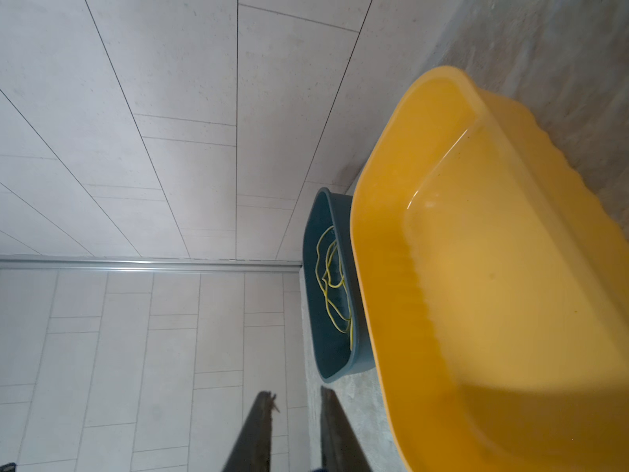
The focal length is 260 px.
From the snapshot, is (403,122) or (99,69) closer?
(403,122)

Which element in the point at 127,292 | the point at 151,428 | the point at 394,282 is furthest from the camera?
the point at 127,292

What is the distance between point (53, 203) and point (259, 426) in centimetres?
63.7

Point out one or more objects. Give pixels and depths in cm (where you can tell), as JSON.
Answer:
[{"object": "yellow tub", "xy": [483, 268], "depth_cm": 20.7}, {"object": "tangled yellow-green cord", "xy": [331, 277]}]

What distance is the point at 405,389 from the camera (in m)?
0.215

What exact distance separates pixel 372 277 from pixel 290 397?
0.613m

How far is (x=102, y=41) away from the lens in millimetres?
264

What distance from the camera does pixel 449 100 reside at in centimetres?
20.0

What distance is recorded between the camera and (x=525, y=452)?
16.9 cm

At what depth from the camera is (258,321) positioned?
2.546 feet

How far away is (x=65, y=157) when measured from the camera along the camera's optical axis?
38.3cm

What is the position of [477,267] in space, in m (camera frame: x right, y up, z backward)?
(0.124, -0.024, -0.212)

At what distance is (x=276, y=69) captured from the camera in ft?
1.019

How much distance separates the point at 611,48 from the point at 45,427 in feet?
3.399

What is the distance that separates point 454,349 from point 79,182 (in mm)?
588

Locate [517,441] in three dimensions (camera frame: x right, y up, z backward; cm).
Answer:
(13.2, -12.5, -17.4)

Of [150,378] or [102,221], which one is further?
[150,378]

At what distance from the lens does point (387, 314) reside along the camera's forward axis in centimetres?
24.6
